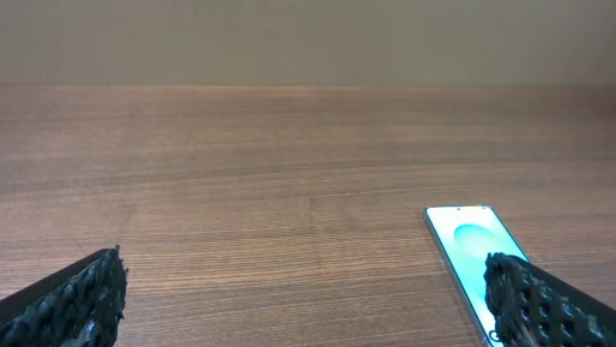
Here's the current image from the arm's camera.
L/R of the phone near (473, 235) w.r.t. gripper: Right.
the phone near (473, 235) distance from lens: 0.351 m.
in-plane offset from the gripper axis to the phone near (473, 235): 0.146 m to the right, 0.164 m down.
